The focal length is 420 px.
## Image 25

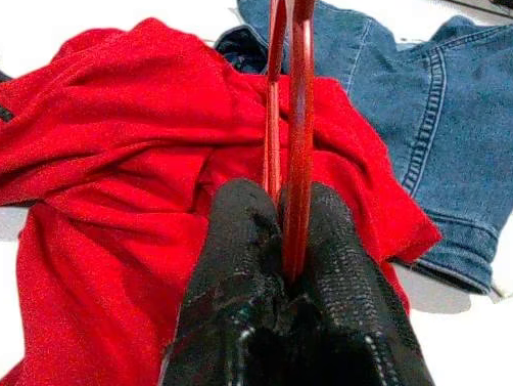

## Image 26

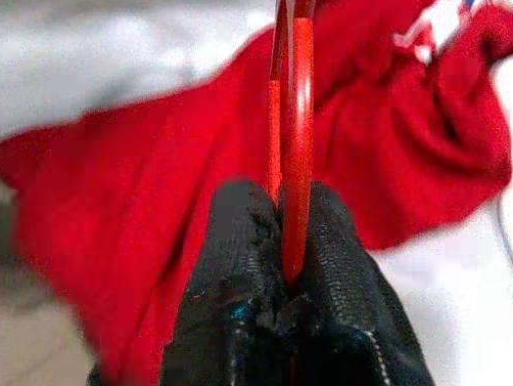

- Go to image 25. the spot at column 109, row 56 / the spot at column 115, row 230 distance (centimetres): 9.7
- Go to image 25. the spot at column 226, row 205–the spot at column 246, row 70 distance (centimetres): 24.4
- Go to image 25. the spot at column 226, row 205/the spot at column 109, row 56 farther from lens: spot at column 109, row 56
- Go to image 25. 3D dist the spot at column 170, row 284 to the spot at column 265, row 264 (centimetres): 12.3
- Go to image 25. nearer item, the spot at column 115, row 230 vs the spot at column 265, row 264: spot at column 265, row 264
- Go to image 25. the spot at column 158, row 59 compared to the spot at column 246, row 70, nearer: spot at column 158, row 59
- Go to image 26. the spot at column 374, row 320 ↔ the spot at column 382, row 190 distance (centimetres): 15.7
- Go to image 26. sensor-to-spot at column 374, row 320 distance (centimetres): 5.8
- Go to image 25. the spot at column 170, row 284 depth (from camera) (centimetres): 17.8
